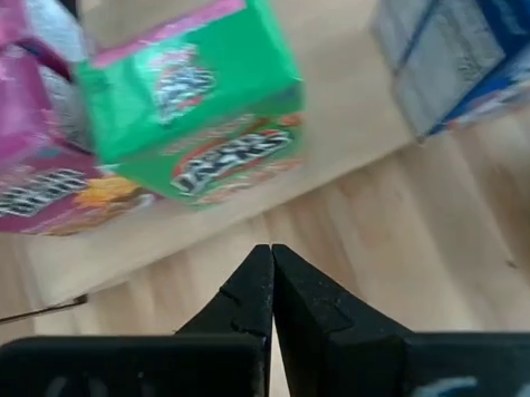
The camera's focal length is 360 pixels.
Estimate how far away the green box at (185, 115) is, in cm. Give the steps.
Physical size ~ 7.0 cm
Endpoints: (99, 155), (295, 65)
Size in the image = sqrt((295 - 99)**2 + (155 - 65)**2) = 216 px
Depth = focal length * physical size / size in the image = 360 * 7.0 / 216 = 11.7 cm
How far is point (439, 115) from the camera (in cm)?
18.2
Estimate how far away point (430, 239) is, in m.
0.252
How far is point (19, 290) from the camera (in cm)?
29.8
